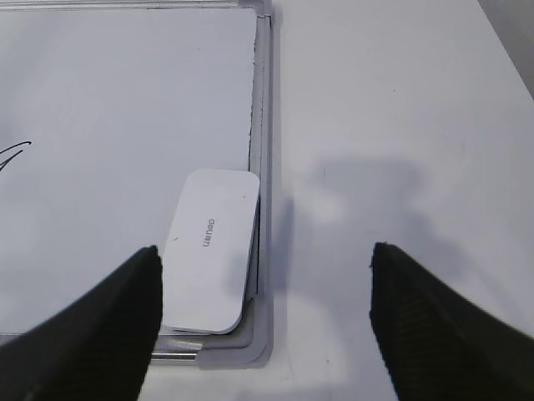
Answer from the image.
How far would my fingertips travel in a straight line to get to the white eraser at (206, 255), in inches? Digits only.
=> 7
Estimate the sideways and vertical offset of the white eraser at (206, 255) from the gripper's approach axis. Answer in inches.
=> left by 2 / down by 4
